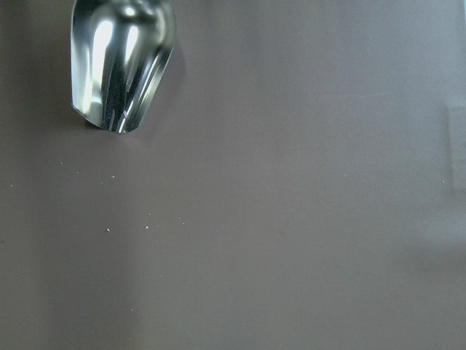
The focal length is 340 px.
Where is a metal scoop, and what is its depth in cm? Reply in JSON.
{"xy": [121, 38], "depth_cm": 32.6}
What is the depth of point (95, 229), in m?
0.35
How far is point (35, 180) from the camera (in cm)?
34.3
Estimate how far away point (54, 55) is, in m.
0.34
